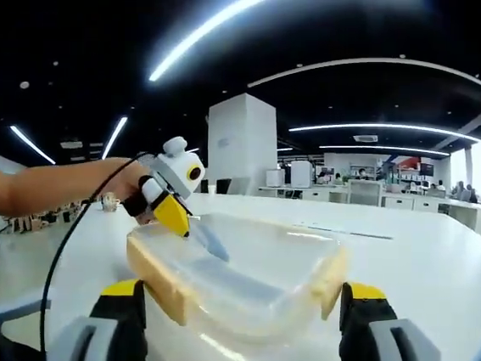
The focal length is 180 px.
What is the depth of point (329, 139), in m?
4.92
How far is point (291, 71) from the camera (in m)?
2.16
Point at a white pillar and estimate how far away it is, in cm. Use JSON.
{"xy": [242, 121], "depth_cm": 299.9}
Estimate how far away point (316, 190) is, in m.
2.34
